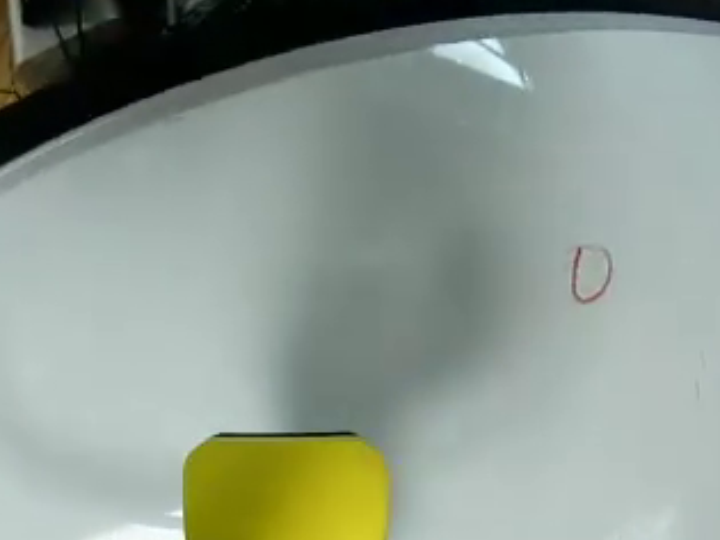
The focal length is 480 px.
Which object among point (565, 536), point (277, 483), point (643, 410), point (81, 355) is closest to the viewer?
point (277, 483)

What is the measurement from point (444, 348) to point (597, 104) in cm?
18.9

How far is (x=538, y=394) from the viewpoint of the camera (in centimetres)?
22.1

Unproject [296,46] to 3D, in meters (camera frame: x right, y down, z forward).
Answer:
(-0.030, -0.121, 0.239)

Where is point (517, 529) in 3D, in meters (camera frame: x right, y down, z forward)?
(0.083, 0.124, 0.206)

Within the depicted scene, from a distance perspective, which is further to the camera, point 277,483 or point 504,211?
point 504,211

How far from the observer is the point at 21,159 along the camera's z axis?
0.660ft

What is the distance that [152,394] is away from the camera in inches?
7.50

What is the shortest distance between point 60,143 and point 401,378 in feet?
0.672

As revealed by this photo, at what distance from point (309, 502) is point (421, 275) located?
0.466 feet

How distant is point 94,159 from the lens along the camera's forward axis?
0.208m

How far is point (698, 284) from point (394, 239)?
20.7 cm

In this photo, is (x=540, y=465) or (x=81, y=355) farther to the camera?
(x=540, y=465)

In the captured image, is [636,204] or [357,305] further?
[636,204]

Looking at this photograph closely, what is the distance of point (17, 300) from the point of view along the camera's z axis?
18.7cm

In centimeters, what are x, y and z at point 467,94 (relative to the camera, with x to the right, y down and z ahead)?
(6.0, -9.6, 24.8)

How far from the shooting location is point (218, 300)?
0.204 meters

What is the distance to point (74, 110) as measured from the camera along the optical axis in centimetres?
21.1

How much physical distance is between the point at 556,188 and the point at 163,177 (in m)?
0.201

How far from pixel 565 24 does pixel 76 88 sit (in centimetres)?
30.4

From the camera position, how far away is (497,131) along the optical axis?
0.246 m

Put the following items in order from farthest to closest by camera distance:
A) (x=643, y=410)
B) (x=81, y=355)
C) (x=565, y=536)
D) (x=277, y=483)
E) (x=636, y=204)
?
(x=636, y=204) > (x=643, y=410) > (x=565, y=536) > (x=81, y=355) > (x=277, y=483)

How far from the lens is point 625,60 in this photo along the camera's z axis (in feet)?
0.929
